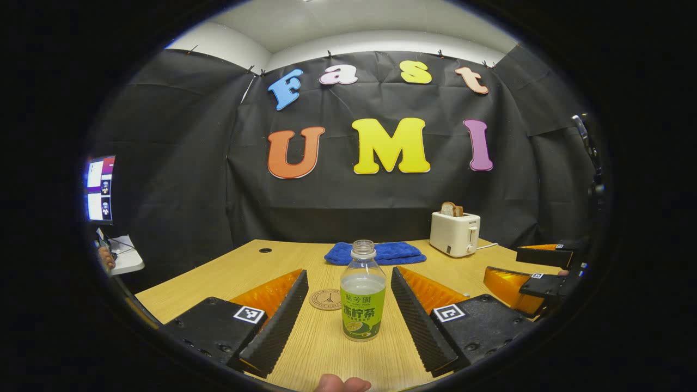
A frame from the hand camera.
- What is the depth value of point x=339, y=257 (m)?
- About 0.510 m
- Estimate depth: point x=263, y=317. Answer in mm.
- About 63 mm
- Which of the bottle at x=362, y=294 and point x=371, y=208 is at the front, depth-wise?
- The bottle at x=362, y=294
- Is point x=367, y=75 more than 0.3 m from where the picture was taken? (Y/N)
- Y
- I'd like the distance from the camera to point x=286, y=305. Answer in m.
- About 0.086 m
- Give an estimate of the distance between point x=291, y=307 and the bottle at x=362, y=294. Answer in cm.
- About 9.1 cm
